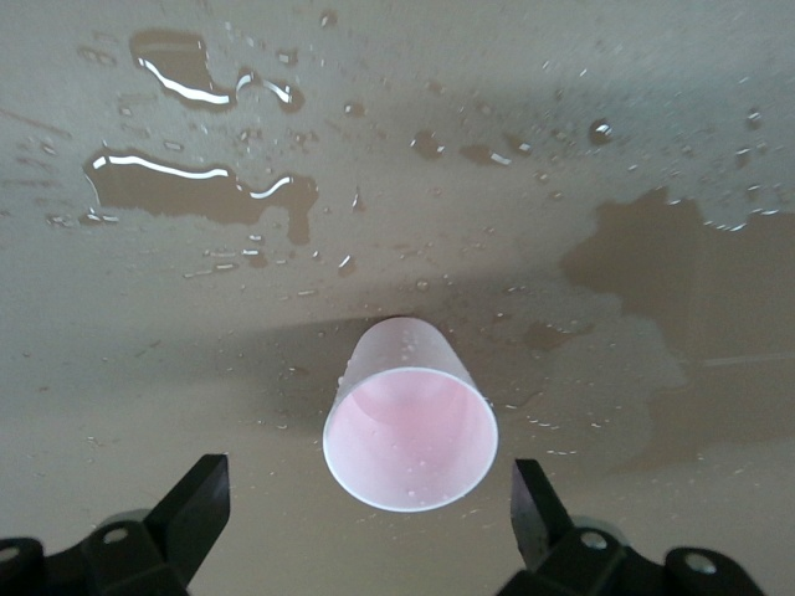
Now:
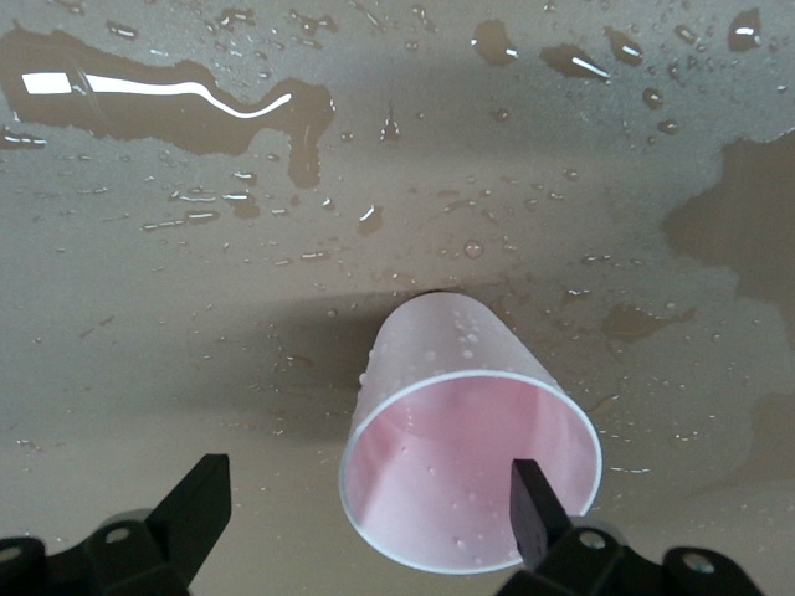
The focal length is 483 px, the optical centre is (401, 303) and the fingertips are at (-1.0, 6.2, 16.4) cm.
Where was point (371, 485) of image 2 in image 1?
[347, 453]
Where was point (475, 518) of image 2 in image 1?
[423, 477]
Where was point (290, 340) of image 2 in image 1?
[290, 355]
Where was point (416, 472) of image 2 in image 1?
[382, 447]
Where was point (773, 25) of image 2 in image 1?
[618, 128]
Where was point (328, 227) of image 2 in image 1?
[317, 272]
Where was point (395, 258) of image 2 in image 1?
[366, 293]
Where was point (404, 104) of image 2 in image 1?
[367, 187]
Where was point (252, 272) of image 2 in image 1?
[262, 306]
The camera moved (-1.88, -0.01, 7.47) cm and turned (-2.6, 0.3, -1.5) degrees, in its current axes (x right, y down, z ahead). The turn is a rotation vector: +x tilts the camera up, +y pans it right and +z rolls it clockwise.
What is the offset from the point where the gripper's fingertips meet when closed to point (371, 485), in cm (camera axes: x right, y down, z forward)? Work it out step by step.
In image 1: (347, 453)
Lens distortion: small
Corrected for the turn = (347, 453) rotated by (2.6, -0.3, 1.5) degrees = (342, 428)
Parallax in y = 428 - 485 = -57 px
Pixels from centre = 428 - 303 = 125 px
Depth = (focal length · move down - pixels from centre · move ahead) / parallax = (483 · (-0.01) - 125 · 7.47) / (-57) = (-4.83 - 933.75) / (-57) = -938.58 / (-57) = 16.5 cm
Right of the camera = (x - centre x) · depth / focal length = (371 - 401) · 16.5 / 483 = -1.0 cm
Down from the camera = (y - centre y) · depth / focal length = (485 - 303) · 16.5 / 483 = 6.2 cm
From the fingertips = (right, down, depth) - fingertips = (-1.0, 6.2, 16.5) - (-1.0, 6.2, 16.4) = (0.0, 0.0, 0.1) cm
Is that point where the fingertips would close? yes
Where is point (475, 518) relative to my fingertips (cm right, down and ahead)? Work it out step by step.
In image 1: (423, 477)
Lens distortion: small
Corrected for the turn = (423, 477) rotated by (2.6, -0.3, 1.5) degrees = (416, 453)
Parallax in y = 453 - 518 = -65 px
Pixels from centre = 453 - 303 = 150 px
Depth = (focal length · move down - pixels from centre · move ahead) / parallax = (483 · (-0.01) - 150 · 7.47) / (-65) = (-4.83 - 1120.5) / (-65) = -1125.33 / (-65) = 17.3 cm
Right of the camera = (x - centre x) · depth / focal length = (475 - 401) · 17.3 / 483 = 2.7 cm
Down from the camera = (y - centre y) · depth / focal length = (518 - 303) · 17.3 / 483 = 7.7 cm
From the fingertips = (right, down, depth) - fingertips = (2.7, 7.7, 17.3) - (-1.0, 6.2, 16.4) = (3.7, 1.5, 0.9) cm
Is that point where the fingertips would close? maybe
